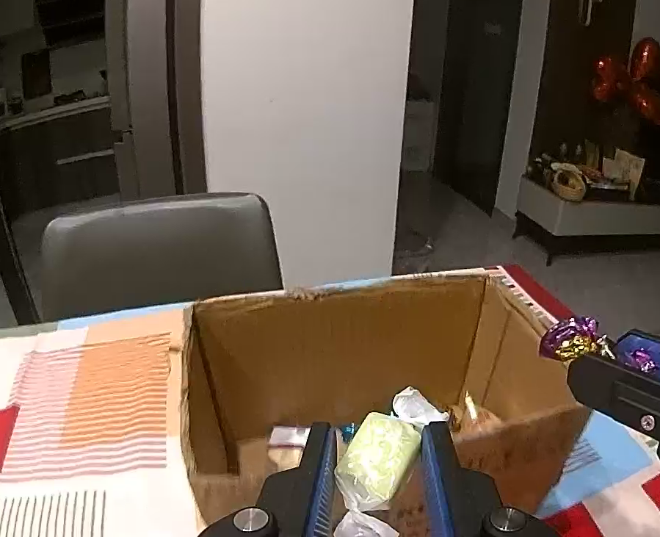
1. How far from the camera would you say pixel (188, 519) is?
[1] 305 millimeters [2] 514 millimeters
[1] 305 millimeters
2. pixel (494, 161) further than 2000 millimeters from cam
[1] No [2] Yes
[2] Yes
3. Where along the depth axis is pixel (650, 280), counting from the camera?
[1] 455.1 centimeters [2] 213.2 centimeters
[2] 213.2 centimeters
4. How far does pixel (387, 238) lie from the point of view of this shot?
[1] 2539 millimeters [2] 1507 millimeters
[2] 1507 millimeters
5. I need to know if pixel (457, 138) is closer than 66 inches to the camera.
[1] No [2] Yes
[1] No
